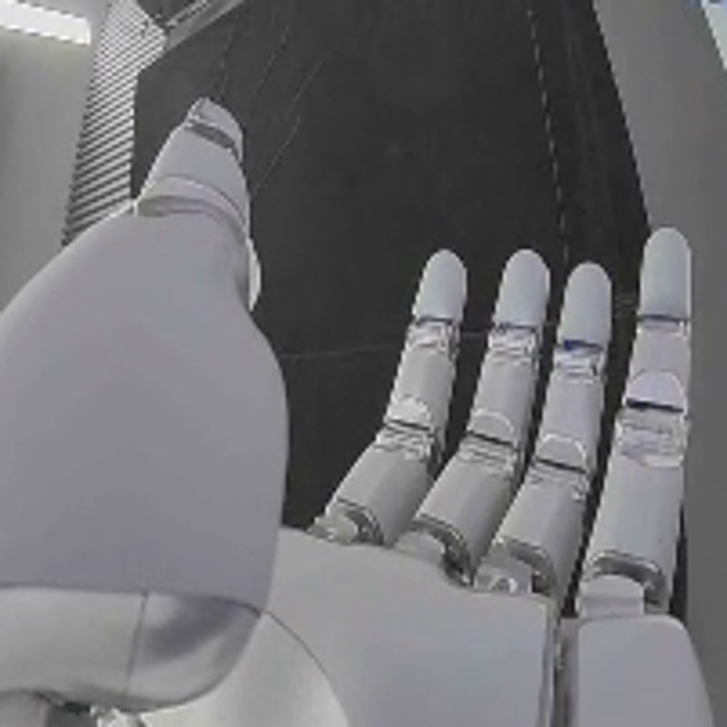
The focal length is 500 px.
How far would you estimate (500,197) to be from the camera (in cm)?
81.4

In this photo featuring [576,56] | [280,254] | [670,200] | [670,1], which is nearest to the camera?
[670,1]

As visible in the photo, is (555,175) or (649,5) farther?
(555,175)

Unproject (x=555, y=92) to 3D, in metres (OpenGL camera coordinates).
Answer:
(0.341, 0.359, -0.770)

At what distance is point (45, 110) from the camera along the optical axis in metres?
1.67

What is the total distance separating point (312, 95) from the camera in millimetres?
943

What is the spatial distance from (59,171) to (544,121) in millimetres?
1882

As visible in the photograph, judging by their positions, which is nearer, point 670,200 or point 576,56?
point 670,200

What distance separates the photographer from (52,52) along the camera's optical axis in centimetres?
166.7

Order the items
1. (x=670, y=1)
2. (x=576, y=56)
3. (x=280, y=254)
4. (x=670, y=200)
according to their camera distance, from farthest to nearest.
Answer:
1. (x=280, y=254)
2. (x=576, y=56)
3. (x=670, y=200)
4. (x=670, y=1)

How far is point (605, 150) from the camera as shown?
75.1 cm

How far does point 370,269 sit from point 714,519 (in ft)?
2.17

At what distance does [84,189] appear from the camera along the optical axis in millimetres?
1305

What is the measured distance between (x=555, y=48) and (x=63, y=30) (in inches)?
60.84

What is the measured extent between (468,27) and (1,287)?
1781 mm

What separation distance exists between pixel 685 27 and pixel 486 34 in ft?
2.05

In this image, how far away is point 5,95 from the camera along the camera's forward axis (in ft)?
5.08

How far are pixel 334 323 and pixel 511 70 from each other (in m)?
0.49

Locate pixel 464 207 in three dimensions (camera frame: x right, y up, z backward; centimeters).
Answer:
(17.9, 21.1, -83.3)

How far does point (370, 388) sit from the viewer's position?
0.88m

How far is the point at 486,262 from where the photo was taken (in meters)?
0.83

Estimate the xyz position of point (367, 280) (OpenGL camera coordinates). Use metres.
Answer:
(0.007, 0.120, -0.889)
